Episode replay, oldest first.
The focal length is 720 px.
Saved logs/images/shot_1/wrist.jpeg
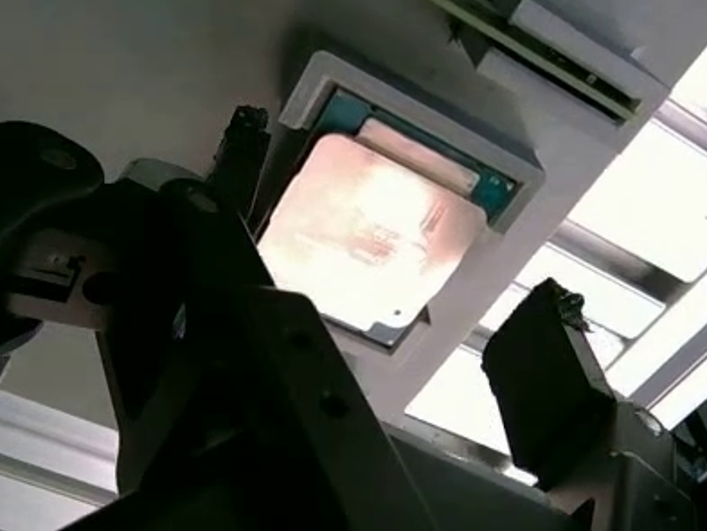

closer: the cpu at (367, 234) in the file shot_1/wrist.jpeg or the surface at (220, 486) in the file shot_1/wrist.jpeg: the surface at (220, 486) in the file shot_1/wrist.jpeg
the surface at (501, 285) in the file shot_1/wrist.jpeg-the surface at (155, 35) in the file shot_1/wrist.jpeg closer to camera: the surface at (155, 35) in the file shot_1/wrist.jpeg
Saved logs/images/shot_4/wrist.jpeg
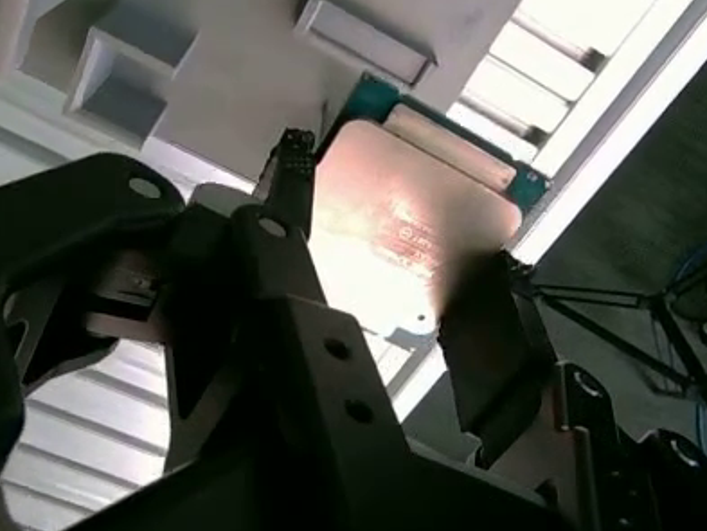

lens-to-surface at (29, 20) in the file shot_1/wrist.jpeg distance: 0.148 metres
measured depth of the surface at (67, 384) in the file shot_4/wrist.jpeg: 0.408 metres
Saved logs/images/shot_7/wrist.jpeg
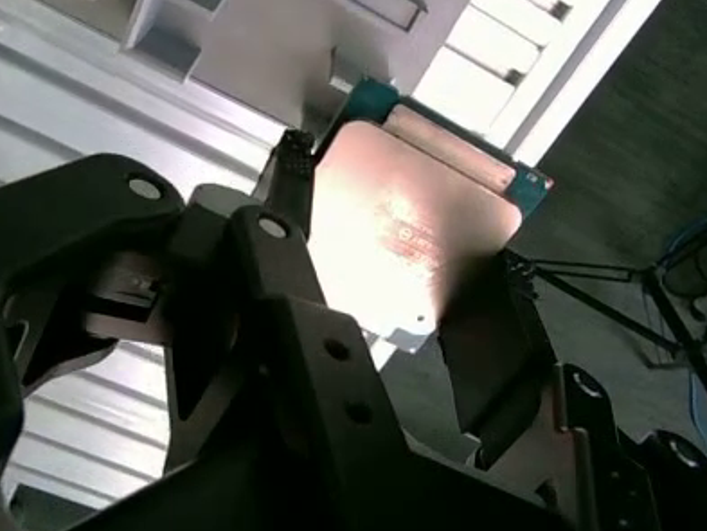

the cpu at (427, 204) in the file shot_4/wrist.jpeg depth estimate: 0.145 metres
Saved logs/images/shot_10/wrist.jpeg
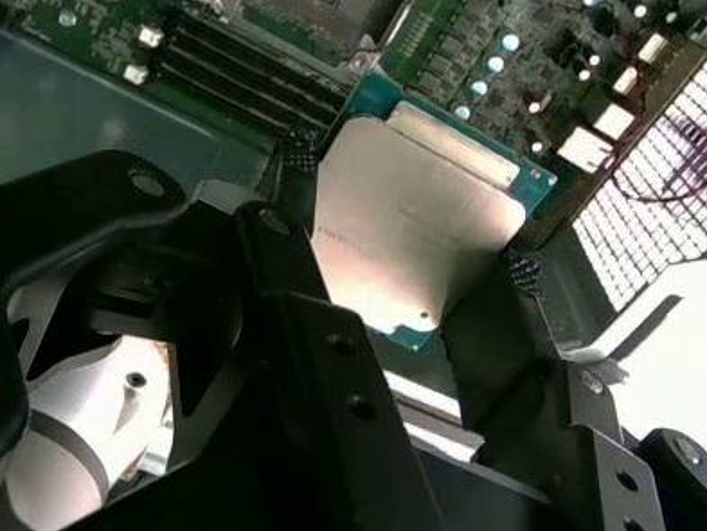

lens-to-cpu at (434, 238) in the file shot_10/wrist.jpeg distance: 0.148 metres
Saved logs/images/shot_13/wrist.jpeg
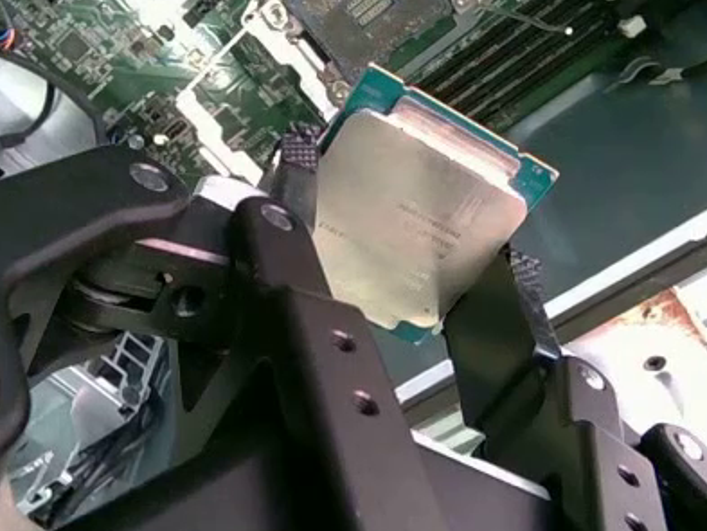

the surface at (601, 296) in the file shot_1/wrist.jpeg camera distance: 0.200 metres
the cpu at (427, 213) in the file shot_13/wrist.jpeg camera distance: 0.142 metres
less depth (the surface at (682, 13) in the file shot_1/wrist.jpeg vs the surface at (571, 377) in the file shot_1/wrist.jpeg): the surface at (571, 377) in the file shot_1/wrist.jpeg
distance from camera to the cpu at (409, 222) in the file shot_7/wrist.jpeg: 0.145 metres
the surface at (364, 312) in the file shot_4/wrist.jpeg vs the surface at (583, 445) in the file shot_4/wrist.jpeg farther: the surface at (364, 312) in the file shot_4/wrist.jpeg
